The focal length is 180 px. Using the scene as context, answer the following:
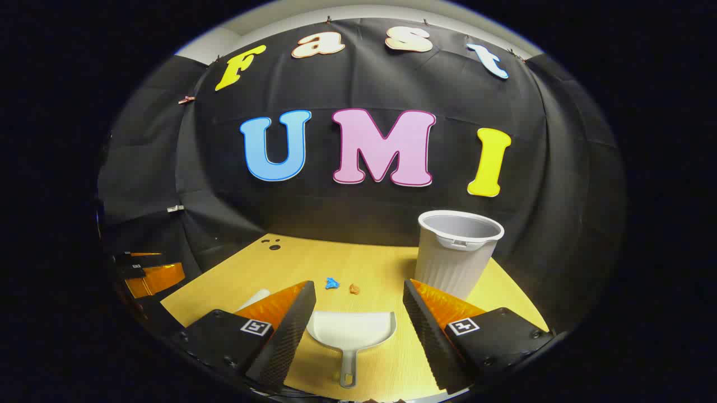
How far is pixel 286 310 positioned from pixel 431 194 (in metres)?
0.674

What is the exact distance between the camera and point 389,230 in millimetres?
741

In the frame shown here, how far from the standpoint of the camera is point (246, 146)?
629 millimetres

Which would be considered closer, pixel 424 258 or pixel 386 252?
pixel 424 258

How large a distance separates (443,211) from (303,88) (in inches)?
29.28

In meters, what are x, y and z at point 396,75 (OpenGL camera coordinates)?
(0.141, 0.567, -0.499)

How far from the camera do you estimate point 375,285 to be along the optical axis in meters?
0.505

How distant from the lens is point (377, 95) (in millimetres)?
543

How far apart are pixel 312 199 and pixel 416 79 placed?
70.5 cm

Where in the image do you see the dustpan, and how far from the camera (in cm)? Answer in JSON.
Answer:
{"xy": [351, 336], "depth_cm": 30.0}

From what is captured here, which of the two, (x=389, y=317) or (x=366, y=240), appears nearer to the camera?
(x=389, y=317)

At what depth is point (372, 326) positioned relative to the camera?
33.2 centimetres

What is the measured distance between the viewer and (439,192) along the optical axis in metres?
0.654

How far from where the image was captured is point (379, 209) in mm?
709

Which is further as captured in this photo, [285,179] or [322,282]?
[285,179]

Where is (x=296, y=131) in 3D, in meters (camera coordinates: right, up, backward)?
(-0.247, 0.330, -0.609)

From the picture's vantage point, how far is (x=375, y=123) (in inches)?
23.15

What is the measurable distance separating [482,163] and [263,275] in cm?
94.6
